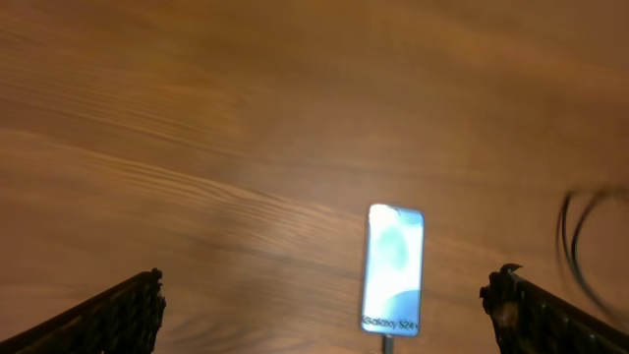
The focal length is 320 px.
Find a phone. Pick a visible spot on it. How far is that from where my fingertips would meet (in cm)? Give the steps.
Where the fingertips would meet: pixel (312, 290), depth ≈ 9.5 cm
Phone: pixel (391, 293), depth ≈ 41.0 cm
Ahead = object depth − fingertip depth = 41.0 − 9.5 = 31.5 cm
Right of the fingertips ≈ 9.9 cm
Down from the fingertips ≈ 11.5 cm
Distance = √(ahead² + right² + down²) = √(31.5² + 9.9² + 11.5²) = 35.0 cm
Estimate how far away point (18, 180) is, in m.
0.374
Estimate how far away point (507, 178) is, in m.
0.475
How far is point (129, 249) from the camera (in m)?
0.376
